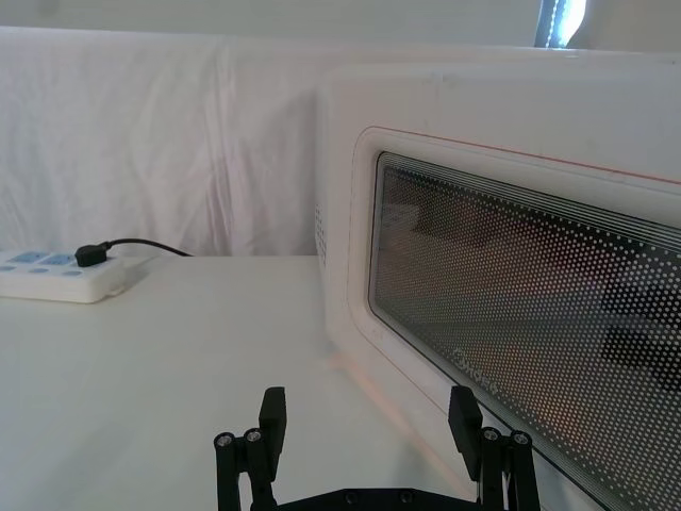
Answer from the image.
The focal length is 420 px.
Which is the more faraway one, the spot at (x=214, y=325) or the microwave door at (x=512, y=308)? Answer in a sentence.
From the camera's viewpoint, the farther of the spot at (x=214, y=325) and the microwave door at (x=512, y=308) is the spot at (x=214, y=325).
